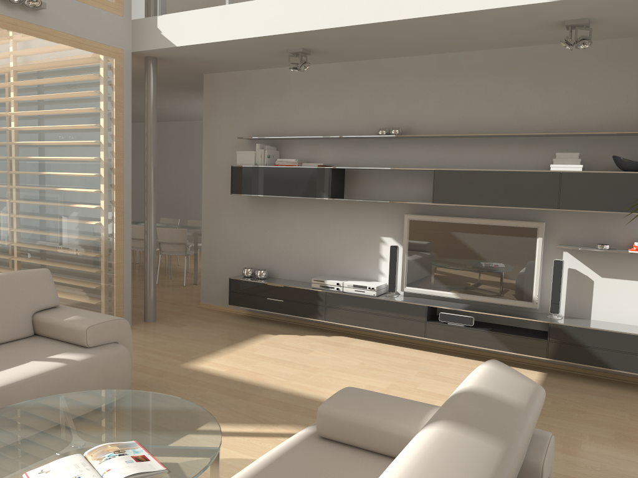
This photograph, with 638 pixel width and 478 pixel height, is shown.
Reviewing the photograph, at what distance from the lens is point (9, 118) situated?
4.33 m

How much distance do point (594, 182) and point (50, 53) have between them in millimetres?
4479

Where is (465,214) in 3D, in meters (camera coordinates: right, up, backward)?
(1.32, 0.22, -4.97)

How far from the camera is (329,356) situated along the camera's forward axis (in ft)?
15.8

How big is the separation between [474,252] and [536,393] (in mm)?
2993

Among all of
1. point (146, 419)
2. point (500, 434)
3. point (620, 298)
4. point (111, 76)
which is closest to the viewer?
point (500, 434)

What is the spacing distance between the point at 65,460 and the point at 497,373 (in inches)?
65.7

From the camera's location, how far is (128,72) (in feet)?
17.4

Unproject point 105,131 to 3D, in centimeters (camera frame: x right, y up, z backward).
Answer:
(-198, 101, -514)

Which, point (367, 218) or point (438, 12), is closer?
point (438, 12)

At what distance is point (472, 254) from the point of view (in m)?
4.88

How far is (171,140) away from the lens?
11.6m

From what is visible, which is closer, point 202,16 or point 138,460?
point 138,460

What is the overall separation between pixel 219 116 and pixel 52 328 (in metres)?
3.37

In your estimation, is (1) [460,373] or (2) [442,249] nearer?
(1) [460,373]

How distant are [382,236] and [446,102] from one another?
1.38 metres

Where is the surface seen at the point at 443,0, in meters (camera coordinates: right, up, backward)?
(0.87, 1.66, -3.85)

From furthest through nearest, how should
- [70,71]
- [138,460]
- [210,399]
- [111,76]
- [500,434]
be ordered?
1. [111,76]
2. [70,71]
3. [210,399]
4. [138,460]
5. [500,434]

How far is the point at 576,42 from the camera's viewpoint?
393 cm

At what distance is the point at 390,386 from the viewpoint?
13.6 ft

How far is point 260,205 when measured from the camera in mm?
6050

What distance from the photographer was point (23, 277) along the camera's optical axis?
3.68 m

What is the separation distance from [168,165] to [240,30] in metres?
7.49
